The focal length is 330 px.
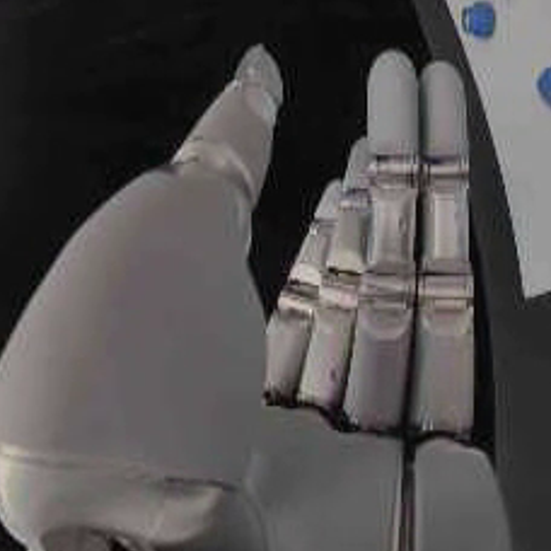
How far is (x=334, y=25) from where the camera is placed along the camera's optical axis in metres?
0.76

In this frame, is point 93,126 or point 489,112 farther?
point 93,126

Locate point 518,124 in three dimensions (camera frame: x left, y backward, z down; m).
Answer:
(-0.176, -0.190, -0.077)

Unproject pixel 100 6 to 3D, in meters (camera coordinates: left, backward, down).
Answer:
(0.591, -0.858, -0.734)

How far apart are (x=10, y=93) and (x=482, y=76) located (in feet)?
4.21

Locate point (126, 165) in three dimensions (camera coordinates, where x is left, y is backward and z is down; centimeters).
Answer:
(37.0, -74.6, -21.6)

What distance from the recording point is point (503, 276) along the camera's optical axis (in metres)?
0.23

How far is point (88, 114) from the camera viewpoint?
0.78m

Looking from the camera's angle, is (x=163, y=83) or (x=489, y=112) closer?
(x=489, y=112)

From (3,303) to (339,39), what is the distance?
1068 mm

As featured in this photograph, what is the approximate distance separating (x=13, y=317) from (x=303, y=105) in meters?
0.86

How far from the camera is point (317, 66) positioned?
2.489 feet

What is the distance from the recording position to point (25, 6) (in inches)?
35.25

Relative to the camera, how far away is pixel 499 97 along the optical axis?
0.672ft

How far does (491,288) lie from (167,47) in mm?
906

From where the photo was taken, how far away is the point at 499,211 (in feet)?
0.76

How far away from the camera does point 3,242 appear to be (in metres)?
0.72

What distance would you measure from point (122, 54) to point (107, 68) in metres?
0.06

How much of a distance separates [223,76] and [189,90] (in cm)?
9.5

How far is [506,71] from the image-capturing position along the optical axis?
0.19 metres
